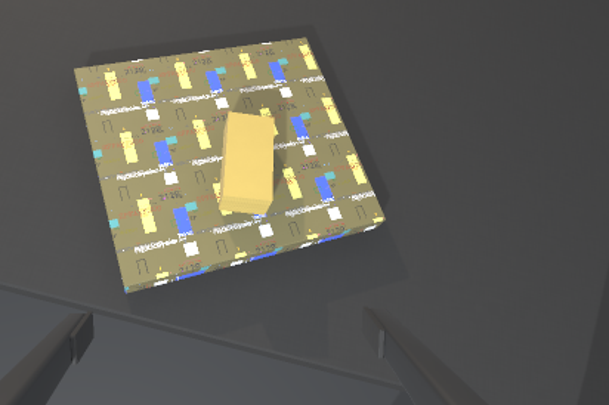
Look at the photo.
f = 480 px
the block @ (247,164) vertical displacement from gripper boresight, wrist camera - Up: 2.2 cm.
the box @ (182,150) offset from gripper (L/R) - Left: 3.9 cm.
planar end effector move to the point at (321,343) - Right: 7.7 cm / down: 12.4 cm.
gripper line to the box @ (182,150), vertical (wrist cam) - Up: 3.3 cm.
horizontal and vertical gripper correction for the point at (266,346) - Right: 3.1 cm / down: 12.2 cm.
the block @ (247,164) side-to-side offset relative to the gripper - Right: 1.7 cm.
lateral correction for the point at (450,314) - Right: 19.8 cm.
